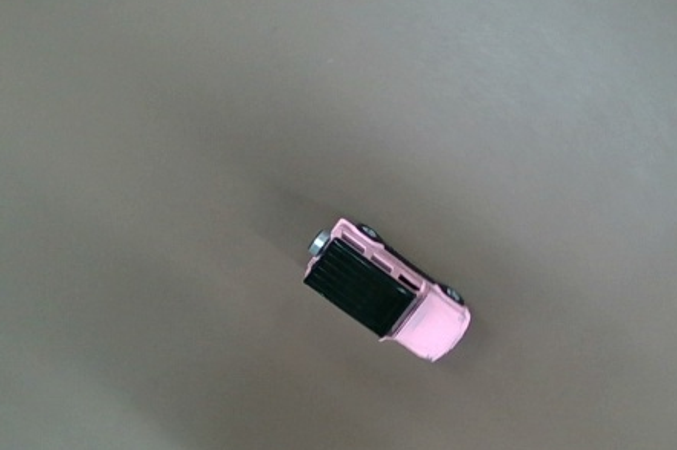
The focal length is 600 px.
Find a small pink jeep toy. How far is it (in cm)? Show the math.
Location: (356, 271)
Edges: (314, 238), (455, 342)
Apparent span = sqrt((455 - 314)^2 + (342 - 238)^2) = 175 px
Real span ≈ 12.8 cm
Distance = focal length * real span / apparent span = 600 * 12.8 / 175 = 43.9 cm
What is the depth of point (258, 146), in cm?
44.9
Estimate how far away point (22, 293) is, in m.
0.499
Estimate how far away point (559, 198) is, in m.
0.435
